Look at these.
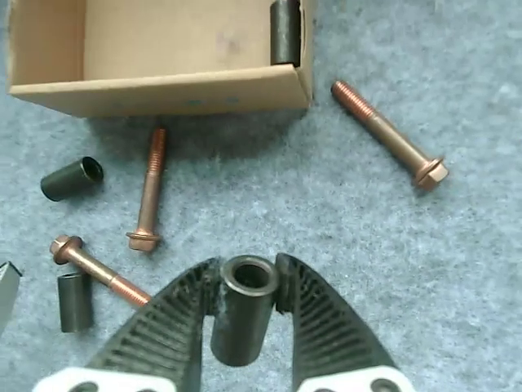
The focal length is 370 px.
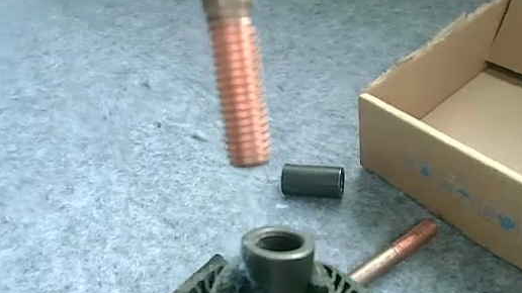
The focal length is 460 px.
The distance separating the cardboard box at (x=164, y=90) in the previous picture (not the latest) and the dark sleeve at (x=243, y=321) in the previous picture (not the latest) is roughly 11.9 cm.
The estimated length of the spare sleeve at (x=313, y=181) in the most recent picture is 3.5 cm.
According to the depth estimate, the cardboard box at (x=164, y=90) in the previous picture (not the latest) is 17.9 cm from the camera.
